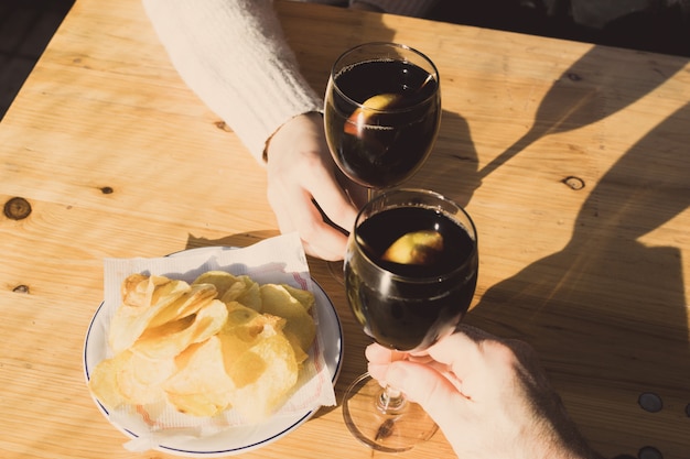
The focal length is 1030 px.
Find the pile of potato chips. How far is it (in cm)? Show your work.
Location: (206, 343)
Endpoints: (96, 365), (314, 335)
Apparent size = √((314 - 96)² + (365 - 335)²) = 220 px
Real size ≈ 13.7 cm
Distance = focal length · real size / apparent size = 1030 · 13.7 / 220 = 64.1 cm
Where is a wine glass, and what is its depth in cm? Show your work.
Location: (405, 298)
Endpoints: (383, 450), (422, 190)
Apparent size = √((422 - 383)² + (450 - 190)²) = 263 px
Real size ≈ 15.4 cm
Distance = focal length · real size / apparent size = 1030 · 15.4 / 263 = 60.3 cm
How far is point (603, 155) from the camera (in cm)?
82.5
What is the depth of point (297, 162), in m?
0.762
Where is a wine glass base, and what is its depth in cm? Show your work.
Location: (384, 422)
Endpoints: (344, 399), (427, 439)
Apparent size = √((427 - 344)² + (439 - 399)²) = 92 px
Real size ≈ 6.0 cm
Distance = focal length · real size / apparent size = 1030 · 6.0 / 92 = 67.2 cm
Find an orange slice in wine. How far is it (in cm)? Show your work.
Location: (416, 248)
Endpoints: (381, 257), (442, 242)
Apparent size = √((442 - 381)² + (257 - 242)²) = 63 px
Real size ≈ 3.6 cm
Distance = focal length · real size / apparent size = 1030 · 3.6 / 63 = 58.9 cm
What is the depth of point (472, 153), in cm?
82.3
